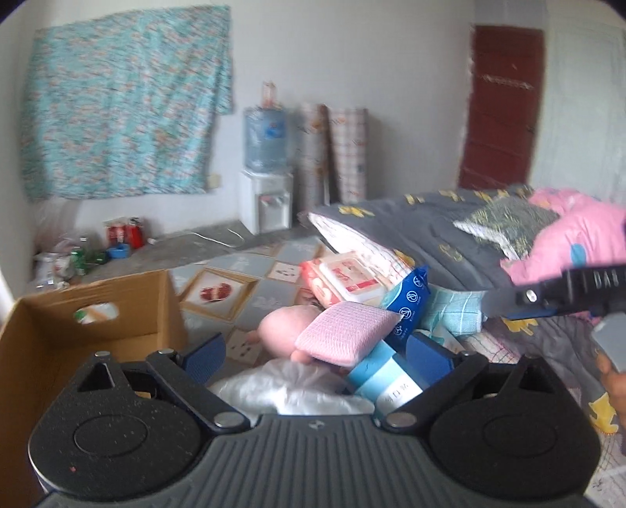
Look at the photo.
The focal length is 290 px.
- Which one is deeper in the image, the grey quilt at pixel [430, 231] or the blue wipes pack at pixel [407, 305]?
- The grey quilt
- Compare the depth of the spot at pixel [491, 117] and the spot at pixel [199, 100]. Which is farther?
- The spot at pixel [491, 117]
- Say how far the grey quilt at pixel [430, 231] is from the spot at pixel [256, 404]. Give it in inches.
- 23.4 in
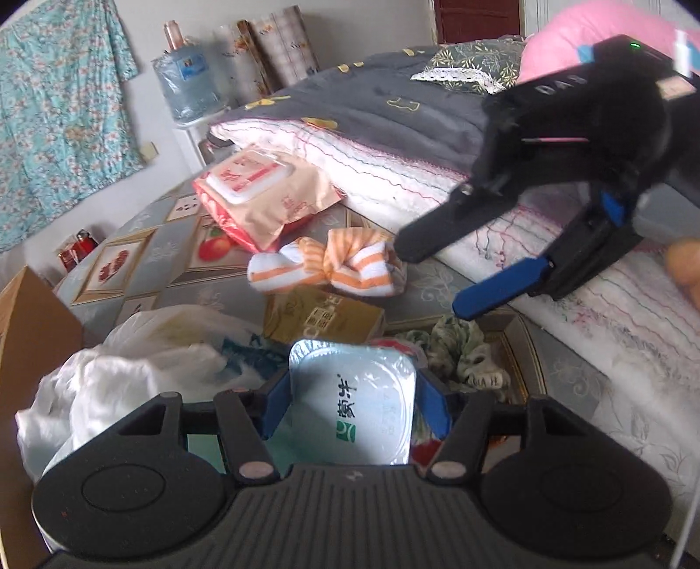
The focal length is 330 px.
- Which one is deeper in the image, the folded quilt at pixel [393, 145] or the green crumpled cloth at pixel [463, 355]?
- The folded quilt
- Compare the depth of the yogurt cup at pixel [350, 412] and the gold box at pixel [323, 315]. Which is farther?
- The gold box
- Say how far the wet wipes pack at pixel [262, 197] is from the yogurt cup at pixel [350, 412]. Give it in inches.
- 9.8 in
